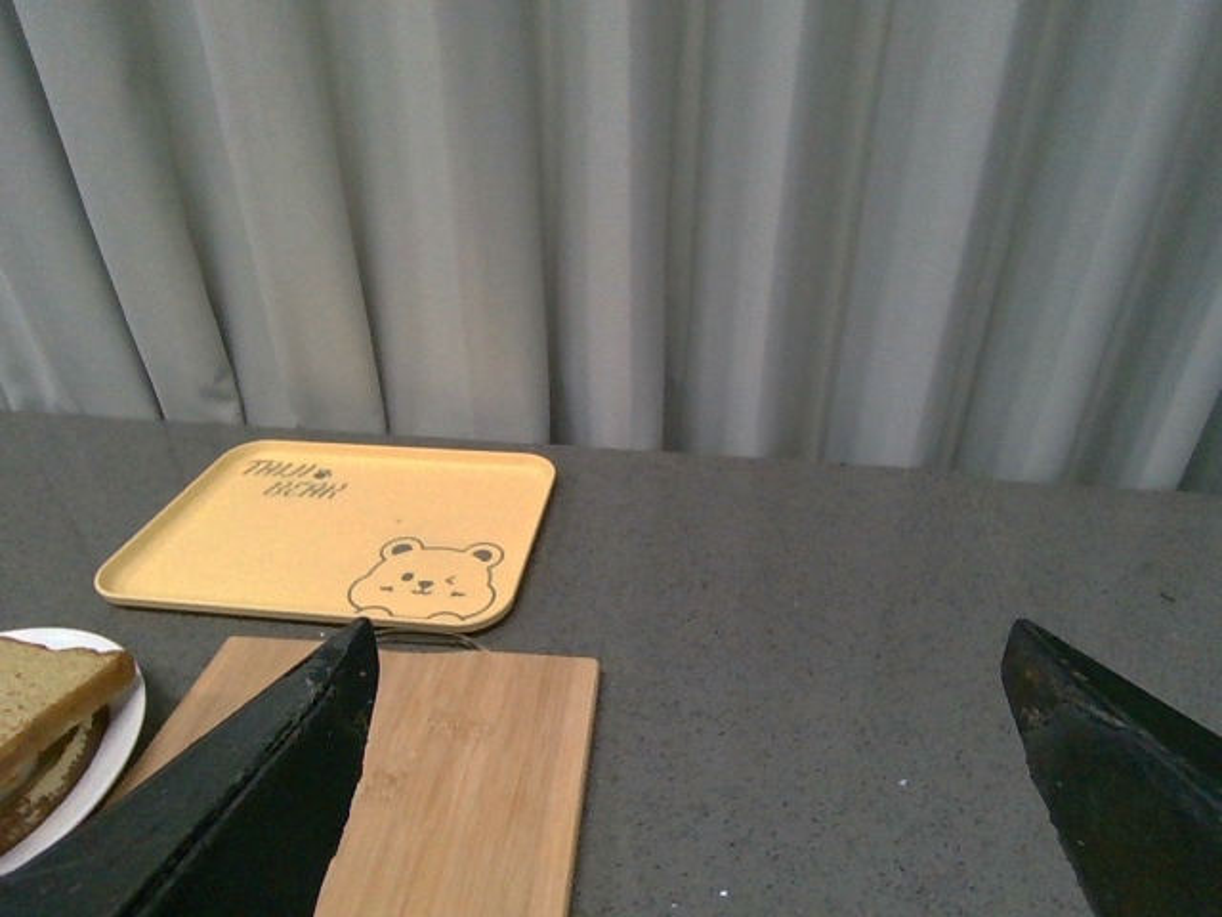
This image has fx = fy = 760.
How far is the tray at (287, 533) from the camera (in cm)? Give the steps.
True size ~ 31.1 cm
Edges: (145, 524), (532, 545)
Apparent size = sqrt((532 - 145)**2 + (545 - 524)**2) = 388 px
Distance from the camera = focal length * true size / apparent size = 760 * 31.1 / 388 = 60.9 cm
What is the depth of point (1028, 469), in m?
0.699
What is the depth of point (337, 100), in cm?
60.9
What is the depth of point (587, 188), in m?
0.622
